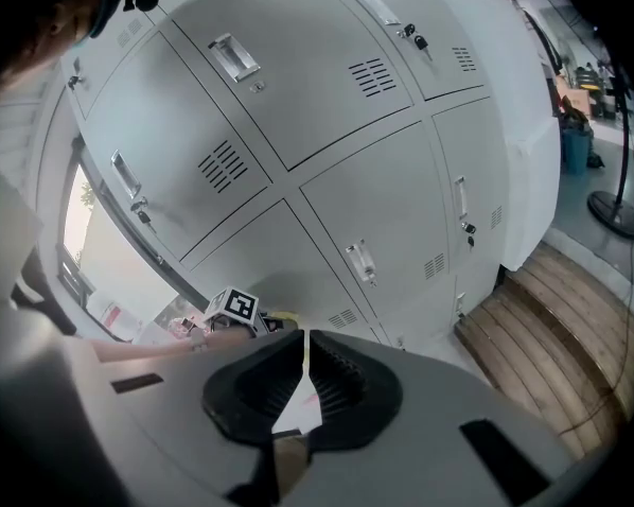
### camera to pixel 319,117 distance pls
8.1 inches.

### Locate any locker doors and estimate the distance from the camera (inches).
320,126, 8.4 inches

